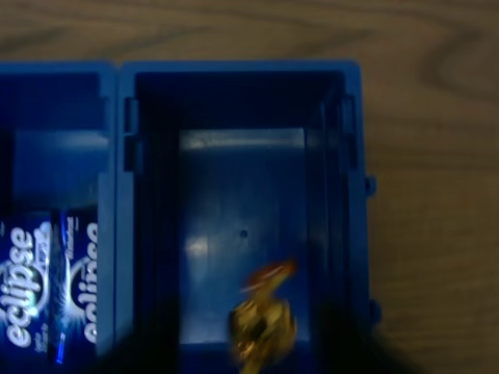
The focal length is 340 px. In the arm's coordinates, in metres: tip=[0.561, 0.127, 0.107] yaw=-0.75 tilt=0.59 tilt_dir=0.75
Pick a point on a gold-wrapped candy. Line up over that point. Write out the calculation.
Gold-wrapped candy: pixel (262, 317)
Where the gripper would land: (246, 256)
Error right in the image ≈ 0.008 m
Error up in the image ≈ -0.026 m
Image right, in the arm's axes = (cos(yaw), sin(yaw)) = (cos(-0.75), sin(-0.75)) = (0.732, -0.682)
Image up, in the arm's axes = (-sin(yaw), cos(yaw)) = (0.682, 0.732)
Move = error right · image right + error up · image up = 0.008 · (0.732, -0.682) + (-0.026) · (0.682, 0.732) = (-0.012, -0.024) m
Goal = tip + move = (0.561, 0.127) + (-0.012, -0.024) = (0.549, 0.103) m
Length of the move = √((-0.012)² + (-0.024)²) = 0.027 m
Lined up already (within 0.02 m)? 0.027 ≥ 0.02, so no
